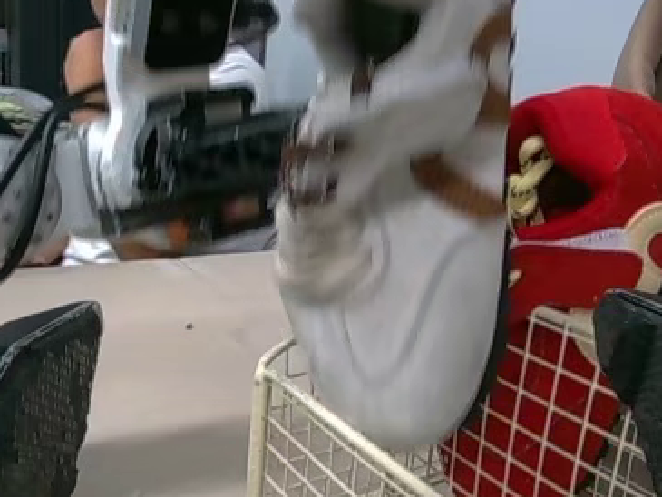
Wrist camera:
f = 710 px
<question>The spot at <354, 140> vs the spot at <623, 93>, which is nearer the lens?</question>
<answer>spot at <354, 140></answer>
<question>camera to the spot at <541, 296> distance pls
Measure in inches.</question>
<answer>8.8</answer>
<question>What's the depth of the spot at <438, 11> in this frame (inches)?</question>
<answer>6.3</answer>
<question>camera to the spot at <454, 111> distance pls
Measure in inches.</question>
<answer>6.8</answer>
